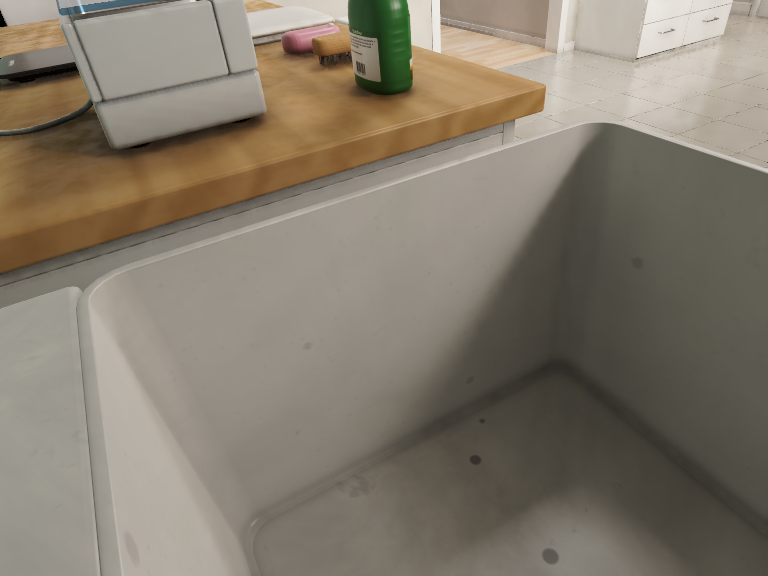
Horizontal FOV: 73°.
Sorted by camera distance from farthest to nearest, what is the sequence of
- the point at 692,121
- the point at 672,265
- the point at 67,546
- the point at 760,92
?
the point at 760,92 → the point at 692,121 → the point at 672,265 → the point at 67,546

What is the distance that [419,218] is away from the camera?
18.14 inches

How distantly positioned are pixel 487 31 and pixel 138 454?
5.061 meters

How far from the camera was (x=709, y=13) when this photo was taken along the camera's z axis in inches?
145.22

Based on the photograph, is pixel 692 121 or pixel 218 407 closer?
pixel 218 407

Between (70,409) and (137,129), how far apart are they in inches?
11.92

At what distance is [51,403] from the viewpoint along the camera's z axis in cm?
26.2

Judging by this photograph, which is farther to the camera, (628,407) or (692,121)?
(692,121)

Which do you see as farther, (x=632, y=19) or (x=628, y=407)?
(x=632, y=19)

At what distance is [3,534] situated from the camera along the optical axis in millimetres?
207

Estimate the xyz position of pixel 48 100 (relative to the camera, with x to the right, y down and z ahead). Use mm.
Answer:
(-429, -240, 662)

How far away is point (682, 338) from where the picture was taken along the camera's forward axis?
50.4 centimetres

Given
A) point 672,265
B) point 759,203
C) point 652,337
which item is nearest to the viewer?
point 759,203

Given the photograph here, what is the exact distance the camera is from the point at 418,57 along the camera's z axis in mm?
680

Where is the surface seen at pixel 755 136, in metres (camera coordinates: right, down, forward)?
(1.773, -0.723, 2.470)

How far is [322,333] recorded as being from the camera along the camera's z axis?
0.467 metres

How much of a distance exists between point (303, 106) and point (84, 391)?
15.14 inches

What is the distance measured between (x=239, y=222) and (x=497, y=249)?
0.835ft

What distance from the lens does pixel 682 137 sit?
253.0cm

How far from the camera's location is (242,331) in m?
0.426

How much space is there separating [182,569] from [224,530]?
0.652ft

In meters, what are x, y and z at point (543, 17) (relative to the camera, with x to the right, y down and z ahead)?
(1.242, -2.107, 4.032)

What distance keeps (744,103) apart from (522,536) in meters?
3.206
